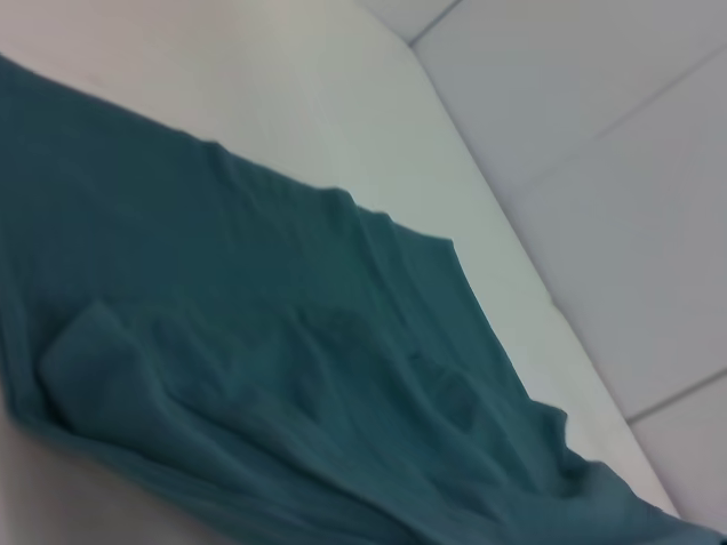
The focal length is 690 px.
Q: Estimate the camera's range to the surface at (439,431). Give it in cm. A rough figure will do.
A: 48
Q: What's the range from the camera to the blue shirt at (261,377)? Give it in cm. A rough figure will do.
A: 37
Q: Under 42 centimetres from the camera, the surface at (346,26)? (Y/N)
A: N
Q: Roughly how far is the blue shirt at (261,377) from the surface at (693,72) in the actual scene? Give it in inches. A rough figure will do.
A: 35
